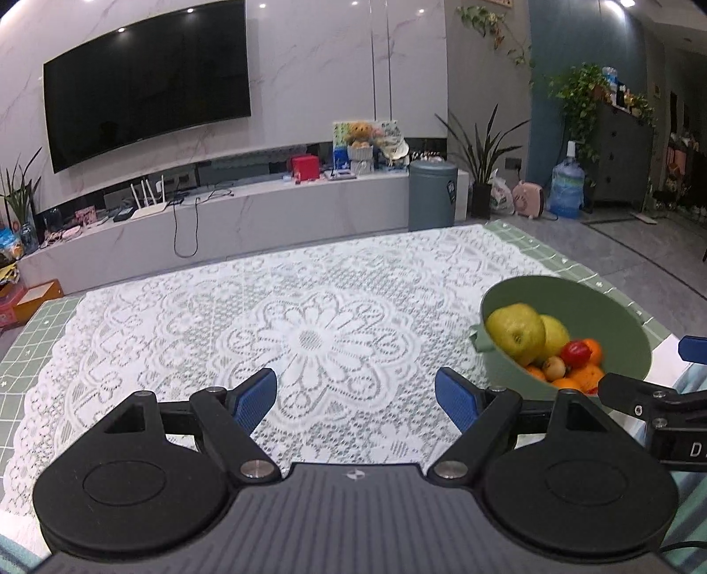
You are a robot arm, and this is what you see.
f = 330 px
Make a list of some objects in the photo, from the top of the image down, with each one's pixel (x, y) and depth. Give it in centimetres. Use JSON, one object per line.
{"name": "potted snake plant", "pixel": [479, 157], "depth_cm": 183.1}
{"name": "red box", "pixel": [305, 167], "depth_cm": 163.0}
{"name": "gray trash can", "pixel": [432, 185], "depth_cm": 151.1}
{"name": "blue water jug", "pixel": [566, 198], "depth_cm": 199.6}
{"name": "white router", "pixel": [156, 207], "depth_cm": 145.0}
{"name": "green bowl", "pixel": [585, 311], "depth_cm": 33.2}
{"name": "red fruit", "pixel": [575, 354], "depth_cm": 27.2}
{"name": "orange fruit", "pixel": [596, 358], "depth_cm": 28.6}
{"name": "small brown fruit", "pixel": [554, 368], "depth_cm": 27.6}
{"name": "orange fruit", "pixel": [588, 376], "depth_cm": 26.4}
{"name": "orange fruit", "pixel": [565, 383], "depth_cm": 25.8}

